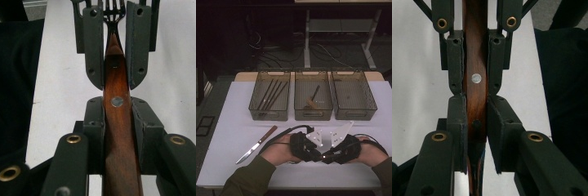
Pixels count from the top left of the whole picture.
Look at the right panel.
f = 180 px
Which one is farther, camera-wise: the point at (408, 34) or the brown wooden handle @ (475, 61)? The point at (408, 34).
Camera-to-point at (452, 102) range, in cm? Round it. 9 centimetres.
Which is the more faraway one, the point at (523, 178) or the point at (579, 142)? The point at (579, 142).
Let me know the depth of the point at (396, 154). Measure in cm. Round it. 14 centimetres.
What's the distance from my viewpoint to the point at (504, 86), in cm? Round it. 18 centimetres.
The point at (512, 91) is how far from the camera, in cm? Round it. 18 centimetres.
